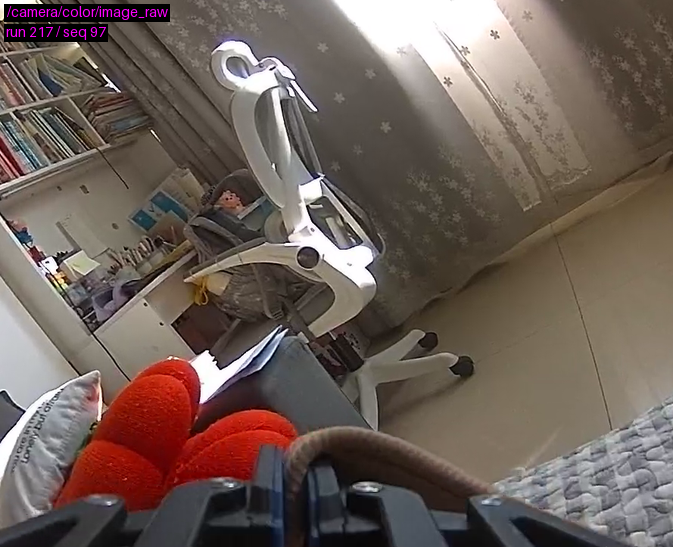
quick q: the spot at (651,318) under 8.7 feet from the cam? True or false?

true

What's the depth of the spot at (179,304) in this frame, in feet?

4.7 feet

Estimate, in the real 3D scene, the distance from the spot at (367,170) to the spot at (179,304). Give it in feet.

2.9 feet

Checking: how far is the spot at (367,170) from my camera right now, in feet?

6.6 feet

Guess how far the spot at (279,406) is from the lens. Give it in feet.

2.7 feet

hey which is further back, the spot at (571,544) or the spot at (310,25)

the spot at (310,25)

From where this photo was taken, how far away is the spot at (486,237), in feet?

6.6 feet

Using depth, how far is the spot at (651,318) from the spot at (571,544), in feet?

4.4 feet

